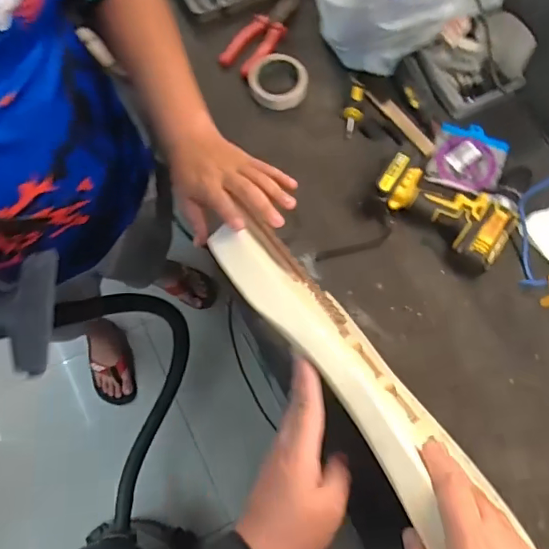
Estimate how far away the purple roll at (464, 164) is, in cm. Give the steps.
Endpoints: (435, 164), (495, 164)
Real size ≈ 9.8 cm
Size in the image = 495 − 435 = 60 px
Focal length ≈ 500 px
Distance from the camera = focal length × real size ÷ size in the image = 500 × 9.8 ÷ 60 = 81.7 cm
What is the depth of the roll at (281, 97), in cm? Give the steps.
Endpoints: (247, 82), (308, 82)
Real size ≈ 10.5 cm
Size in the image = 308 − 247 = 61 px
Distance from the camera = focal length × real size ÷ size in the image = 500 × 10.5 ÷ 61 = 86.1 cm
